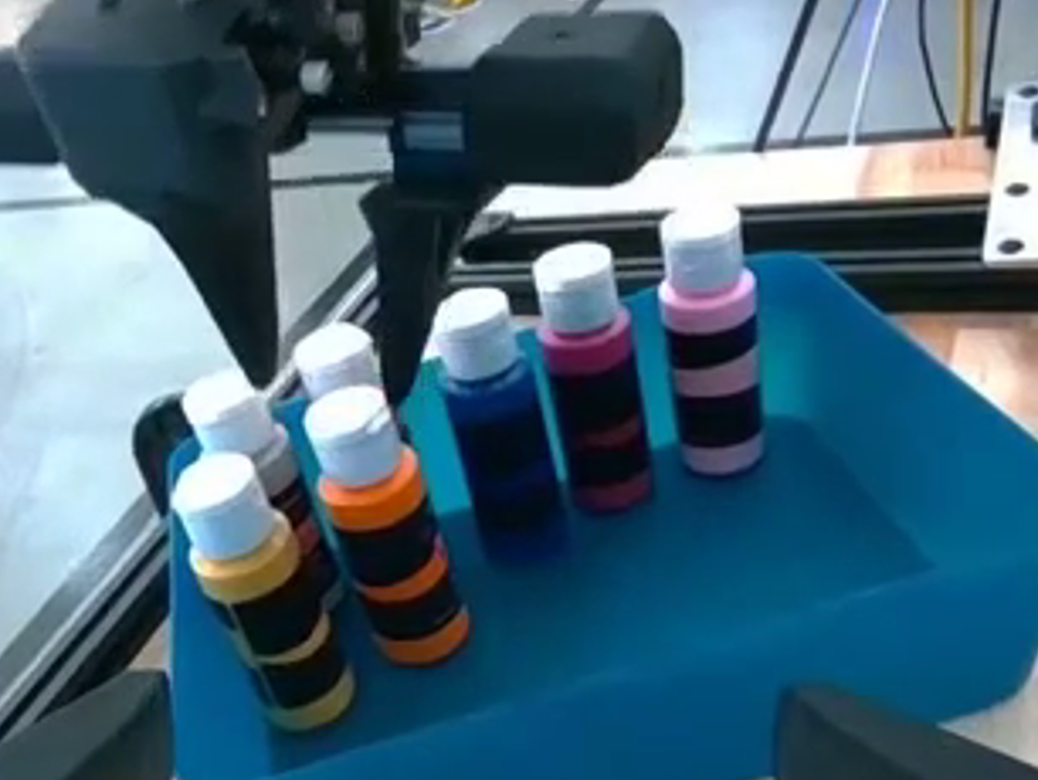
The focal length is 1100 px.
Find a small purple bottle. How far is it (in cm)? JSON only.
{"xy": [490, 388], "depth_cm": 37.8}
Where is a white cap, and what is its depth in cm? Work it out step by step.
Pixel: (354, 435)
Edge pixels: (336, 390), (372, 482)
Size in pixels = √((372 - 336)² + (482 - 390)²) = 99 px
Physical size ≈ 3.1 cm
Distance = focal length · physical size / size in pixels = 1100 · 3.1 / 99 = 34.4 cm
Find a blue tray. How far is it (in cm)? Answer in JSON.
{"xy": [649, 686], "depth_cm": 28.0}
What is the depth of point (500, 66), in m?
0.246
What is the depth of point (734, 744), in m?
0.303
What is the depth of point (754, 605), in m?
0.372
